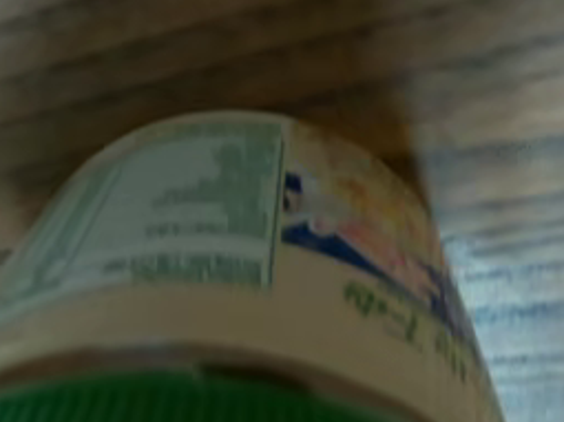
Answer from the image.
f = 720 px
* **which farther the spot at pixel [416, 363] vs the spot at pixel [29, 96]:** the spot at pixel [29, 96]
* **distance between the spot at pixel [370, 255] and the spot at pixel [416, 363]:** 0.015 m
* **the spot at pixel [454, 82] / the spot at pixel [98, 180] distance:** 0.052 m
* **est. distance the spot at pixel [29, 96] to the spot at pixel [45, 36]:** 0.010 m
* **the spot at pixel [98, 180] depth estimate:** 0.097 m
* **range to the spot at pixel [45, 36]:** 0.103 m
